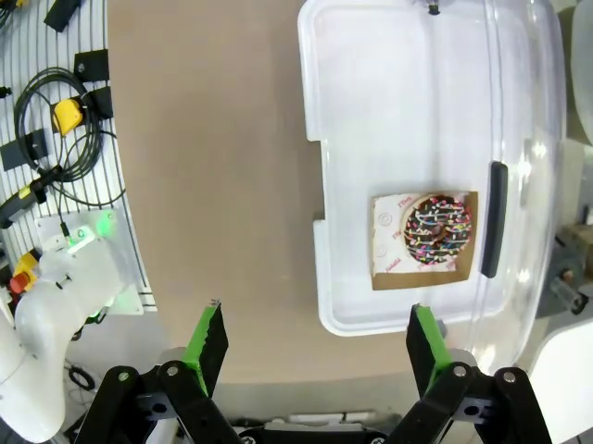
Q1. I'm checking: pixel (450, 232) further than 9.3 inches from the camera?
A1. Yep

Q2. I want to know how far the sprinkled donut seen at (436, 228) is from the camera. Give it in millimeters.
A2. 397 millimeters

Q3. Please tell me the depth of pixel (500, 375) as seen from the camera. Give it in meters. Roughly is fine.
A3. 0.08 meters

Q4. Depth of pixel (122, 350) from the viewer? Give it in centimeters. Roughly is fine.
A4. 168 centimeters

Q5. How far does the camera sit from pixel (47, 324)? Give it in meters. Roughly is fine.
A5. 0.40 meters

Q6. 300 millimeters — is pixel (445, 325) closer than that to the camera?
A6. Nope

